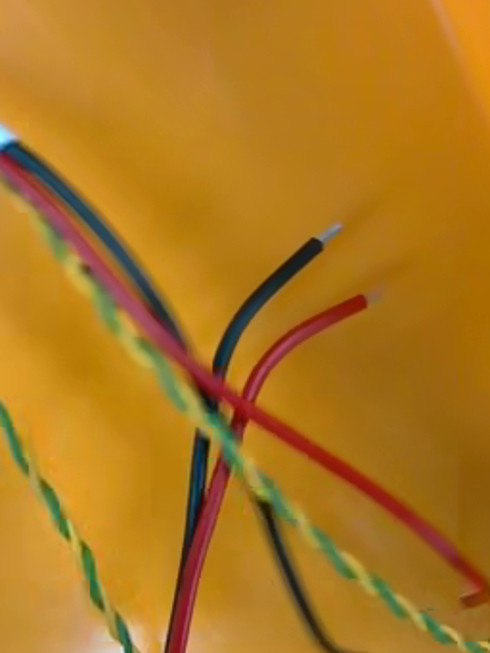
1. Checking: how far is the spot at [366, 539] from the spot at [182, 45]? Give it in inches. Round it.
3
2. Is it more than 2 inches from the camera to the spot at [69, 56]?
Yes
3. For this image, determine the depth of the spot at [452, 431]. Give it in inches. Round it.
4
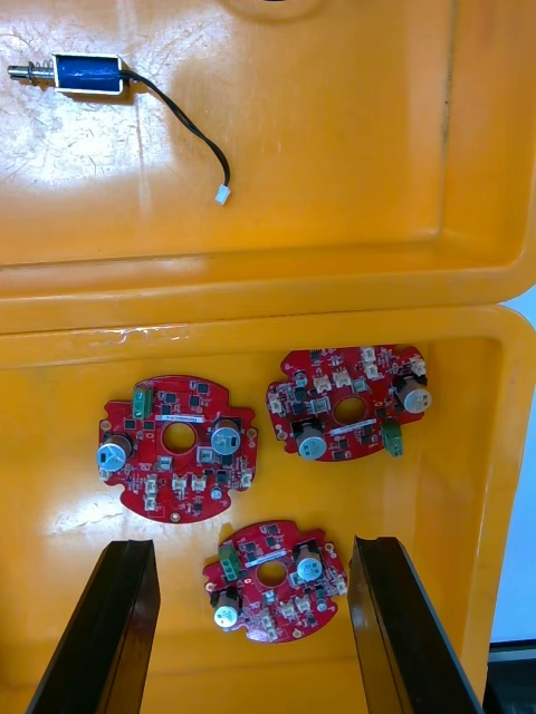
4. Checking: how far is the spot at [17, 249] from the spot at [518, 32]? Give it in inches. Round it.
10
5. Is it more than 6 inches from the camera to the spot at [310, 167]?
Yes
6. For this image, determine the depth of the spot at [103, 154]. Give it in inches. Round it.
8
